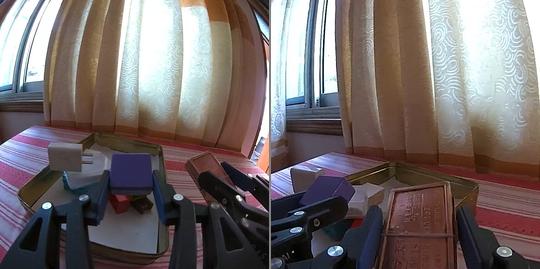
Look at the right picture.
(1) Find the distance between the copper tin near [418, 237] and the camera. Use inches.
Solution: approximately 3.9 in
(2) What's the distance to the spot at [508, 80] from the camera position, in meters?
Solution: approximately 0.398 m
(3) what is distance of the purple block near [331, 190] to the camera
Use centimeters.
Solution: approximately 15.7 cm
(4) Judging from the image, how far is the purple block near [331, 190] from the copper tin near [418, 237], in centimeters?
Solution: approximately 8.9 cm
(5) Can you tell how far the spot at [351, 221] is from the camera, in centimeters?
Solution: approximately 24.7 cm
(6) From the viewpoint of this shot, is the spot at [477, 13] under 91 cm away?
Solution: yes
